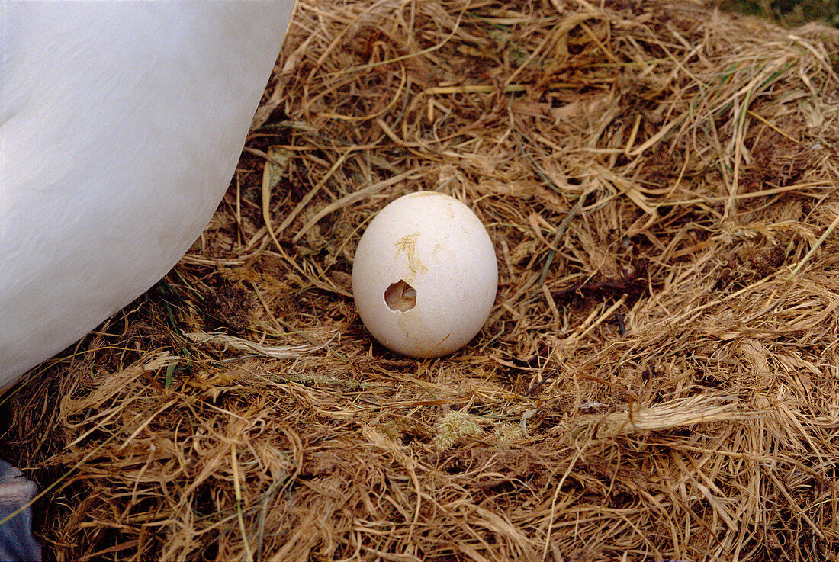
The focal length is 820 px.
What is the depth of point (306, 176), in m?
0.49
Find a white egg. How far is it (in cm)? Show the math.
Position in the image: (425, 275)
Endpoints: (418, 355), (431, 191)
Size in the image = √((431 − 418)² + (355 − 191)²) = 165 px
Actual size ≈ 8.2 cm
Depth = focal length × actual size ÷ size in the image = 820 × 8.2 ÷ 165 = 40.8 cm
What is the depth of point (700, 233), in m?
0.47
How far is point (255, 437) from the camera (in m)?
0.34
